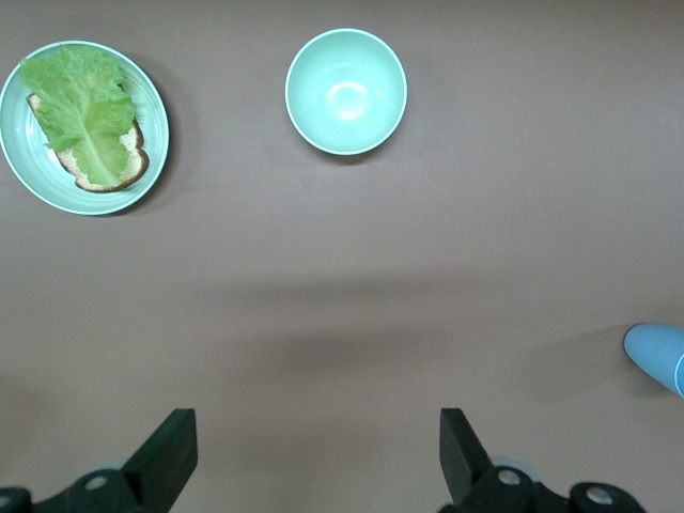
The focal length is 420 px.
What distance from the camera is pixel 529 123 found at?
51.6 cm

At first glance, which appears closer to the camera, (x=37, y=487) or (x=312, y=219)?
(x=312, y=219)

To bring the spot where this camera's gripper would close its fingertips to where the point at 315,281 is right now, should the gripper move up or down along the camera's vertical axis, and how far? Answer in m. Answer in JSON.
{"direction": "up", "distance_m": 0.035}

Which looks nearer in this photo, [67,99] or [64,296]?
[67,99]

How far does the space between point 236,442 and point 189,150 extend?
0.398 m

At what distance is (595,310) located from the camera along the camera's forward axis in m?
0.550

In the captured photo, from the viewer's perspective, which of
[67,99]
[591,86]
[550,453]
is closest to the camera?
[67,99]

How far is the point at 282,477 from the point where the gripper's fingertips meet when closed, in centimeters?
48.8

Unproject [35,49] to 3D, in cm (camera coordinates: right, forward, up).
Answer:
(-37.6, 50.0, 25.7)

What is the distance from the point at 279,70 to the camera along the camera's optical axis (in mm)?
505

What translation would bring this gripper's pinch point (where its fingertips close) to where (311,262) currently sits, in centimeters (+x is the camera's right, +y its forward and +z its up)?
(-3.3, 37.4, 6.1)

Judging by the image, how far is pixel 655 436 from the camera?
0.576 meters

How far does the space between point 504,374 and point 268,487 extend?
36.6 centimetres

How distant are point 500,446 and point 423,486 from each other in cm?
12.3

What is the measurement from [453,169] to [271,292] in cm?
28.2

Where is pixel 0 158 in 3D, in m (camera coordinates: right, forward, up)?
(-0.433, 0.517, 0.129)

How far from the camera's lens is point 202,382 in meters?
0.559

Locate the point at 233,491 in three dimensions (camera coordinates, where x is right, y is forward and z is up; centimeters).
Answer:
(-15.9, 58.3, -32.6)

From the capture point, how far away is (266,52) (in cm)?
50.2

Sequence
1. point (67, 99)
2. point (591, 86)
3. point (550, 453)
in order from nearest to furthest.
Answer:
point (67, 99), point (591, 86), point (550, 453)

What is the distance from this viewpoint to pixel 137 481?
0.368 feet

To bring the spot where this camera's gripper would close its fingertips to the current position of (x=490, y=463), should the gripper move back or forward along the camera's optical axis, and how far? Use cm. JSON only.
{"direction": "back", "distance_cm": 4.8}

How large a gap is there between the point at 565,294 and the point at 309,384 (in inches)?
14.30

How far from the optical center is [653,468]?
1.913ft

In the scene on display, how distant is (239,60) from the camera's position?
503mm

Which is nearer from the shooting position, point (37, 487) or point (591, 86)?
point (591, 86)

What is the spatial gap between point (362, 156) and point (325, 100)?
80 millimetres
